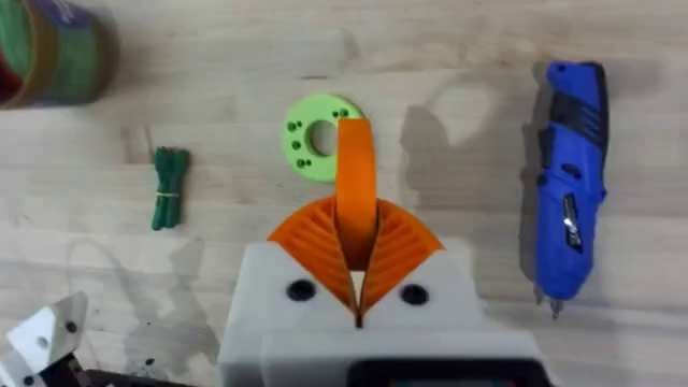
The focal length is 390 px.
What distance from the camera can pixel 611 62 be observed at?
0.347 m

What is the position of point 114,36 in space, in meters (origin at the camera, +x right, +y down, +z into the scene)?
(-0.278, -0.181, 0.466)

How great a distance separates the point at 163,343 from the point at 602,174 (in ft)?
1.761

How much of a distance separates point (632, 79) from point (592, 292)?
0.200 meters

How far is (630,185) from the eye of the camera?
1.171ft

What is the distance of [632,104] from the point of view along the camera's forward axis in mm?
348

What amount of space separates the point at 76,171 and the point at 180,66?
0.205 m

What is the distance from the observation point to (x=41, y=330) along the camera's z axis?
308 millimetres

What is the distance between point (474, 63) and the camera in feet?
1.229

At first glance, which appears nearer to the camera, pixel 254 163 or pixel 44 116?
pixel 254 163

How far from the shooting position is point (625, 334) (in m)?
0.375

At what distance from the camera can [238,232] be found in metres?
0.463

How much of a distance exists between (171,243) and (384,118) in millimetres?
305

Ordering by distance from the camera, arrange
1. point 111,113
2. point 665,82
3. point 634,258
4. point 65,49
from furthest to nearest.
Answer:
1. point 111,113
2. point 65,49
3. point 634,258
4. point 665,82

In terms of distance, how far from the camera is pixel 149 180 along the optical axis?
0.483m

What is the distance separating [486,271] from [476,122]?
0.151 metres

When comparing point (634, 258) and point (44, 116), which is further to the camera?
point (44, 116)

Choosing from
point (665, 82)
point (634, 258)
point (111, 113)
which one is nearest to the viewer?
point (665, 82)

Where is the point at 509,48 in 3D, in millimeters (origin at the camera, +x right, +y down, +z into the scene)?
(149, -129, 366)

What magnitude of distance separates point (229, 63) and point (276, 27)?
6.8 cm

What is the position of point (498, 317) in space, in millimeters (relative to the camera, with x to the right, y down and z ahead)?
(153, 133, 402)

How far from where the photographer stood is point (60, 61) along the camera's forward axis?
0.407 meters

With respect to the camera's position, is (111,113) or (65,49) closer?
(65,49)
